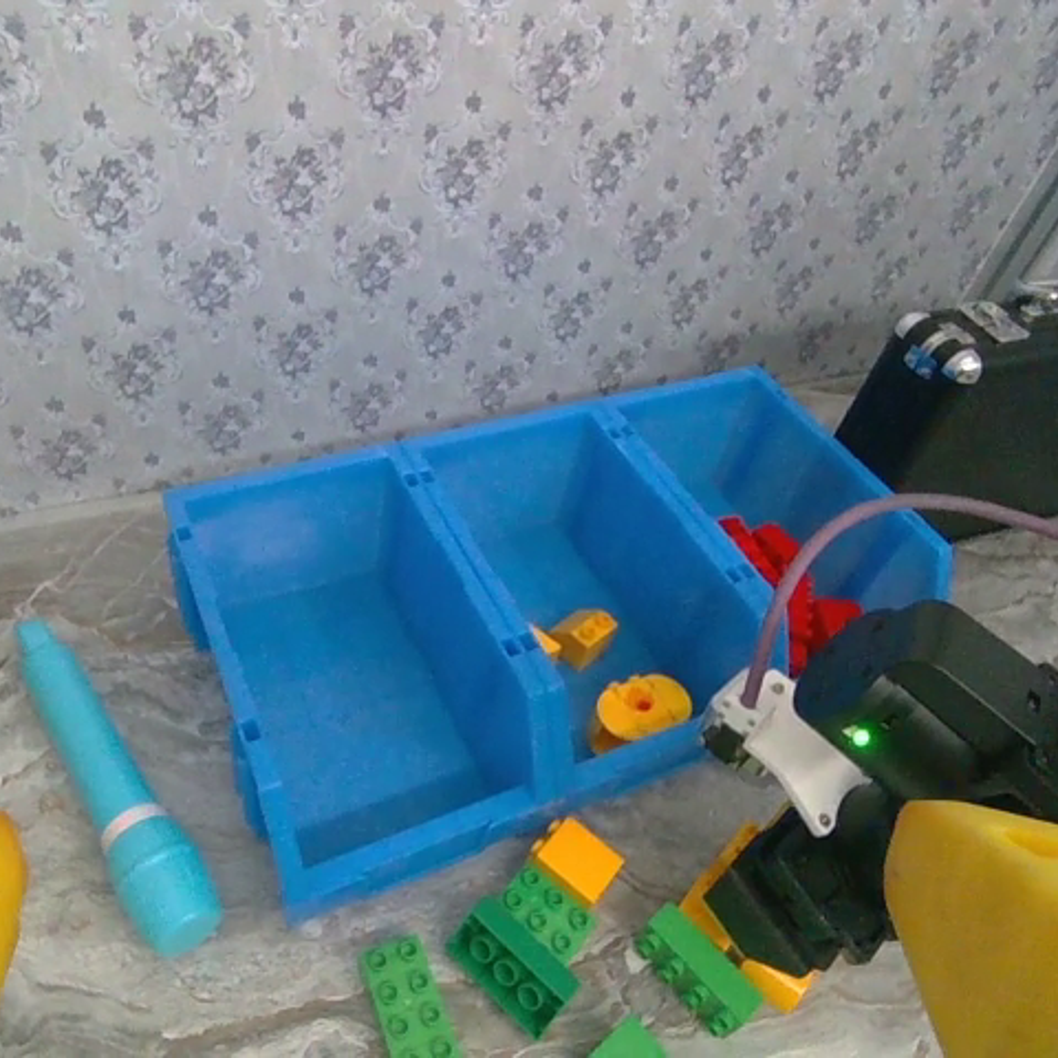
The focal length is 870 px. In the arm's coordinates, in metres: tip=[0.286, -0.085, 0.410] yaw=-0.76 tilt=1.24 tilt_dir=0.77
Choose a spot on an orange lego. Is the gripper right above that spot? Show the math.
Orange lego: pixel (583, 865)
Where the gripper would land: below the image
Error right in the image ≈ 0.112 m
Error up in the image ≈ 0.165 m
Image right, in the arm's axes = (cos(yaw), sin(yaw)) = (cos(-0.76), sin(-0.76)) = (0.725, -0.689)
Image up, in the arm's axes = (-sin(yaw), cos(yaw)) = (0.689, 0.725)
Move = error right × image right + error up × image up = 0.112 × (0.725, -0.689) + 0.165 × (0.689, 0.725) = (0.195, 0.042) m
Goal = tip + move = (0.286, -0.085) + (0.195, 0.042) = (0.481, -0.043) m
Length of the move = √(0.195² + 0.042²) = 0.199 m
Lined up (within 0.02 m)? 0.199 ≥ 0.02, so no
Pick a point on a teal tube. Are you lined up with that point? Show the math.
Teal tube: pixel (159, 876)
Where the gripper would land: below the image
Error right in the image ≈ -0.107 m
Error up in the image ≈ 0.141 m
Image right, in the arm's axes = (cos(yaw), sin(yaw)) = (cos(-0.76), sin(-0.76)) = (0.725, -0.689)
Image up, in the arm's axes = (-sin(yaw), cos(yaw)) = (0.689, 0.725)
Move = error right × image right + error up × image up = -0.107 × (0.725, -0.689) + 0.141 × (0.689, 0.725) = (0.020, 0.176) m
Goal = tip + move = (0.286, -0.085) + (0.020, 0.176) = (0.306, 0.091) m
Length of the move = √(0.020² + 0.176²) = 0.177 m
Lined up (within 0.02 m)? 0.177 ≥ 0.02, so no
